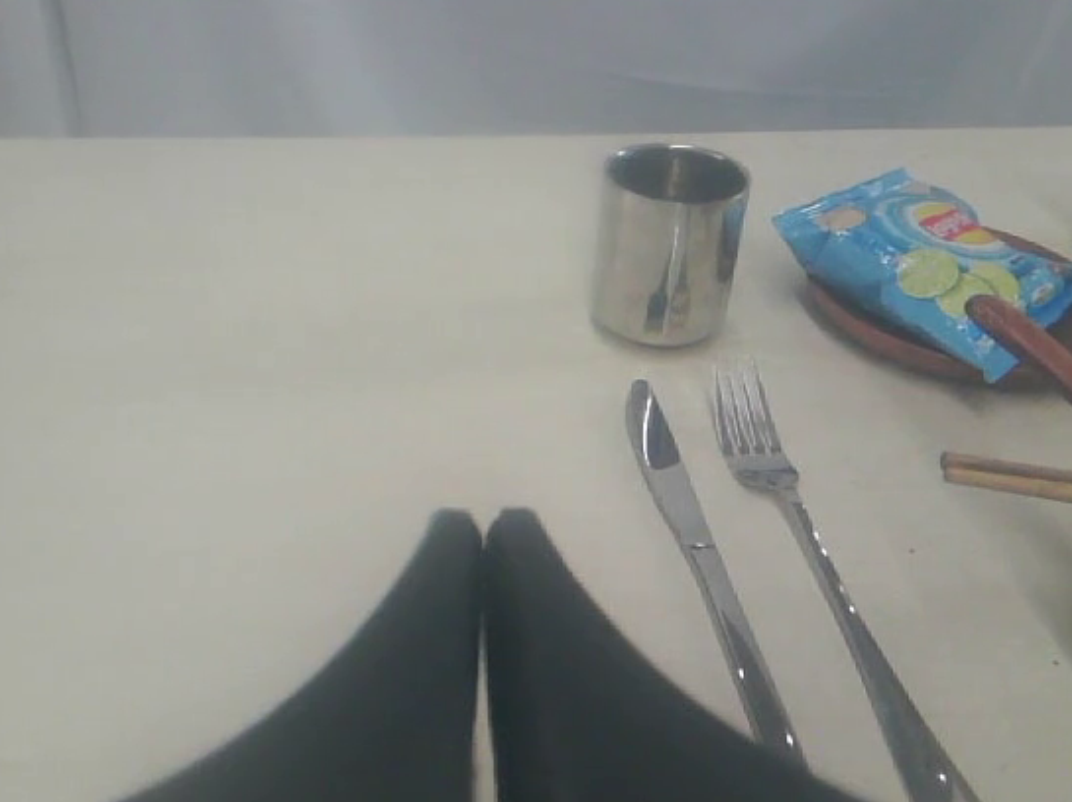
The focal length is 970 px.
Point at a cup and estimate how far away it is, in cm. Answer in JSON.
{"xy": [687, 221], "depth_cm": 41.7}
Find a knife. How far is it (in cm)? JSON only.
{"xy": [654, 441], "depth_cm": 40.5}
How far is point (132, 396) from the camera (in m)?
0.424
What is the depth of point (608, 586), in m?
0.342
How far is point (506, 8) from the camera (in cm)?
97.9
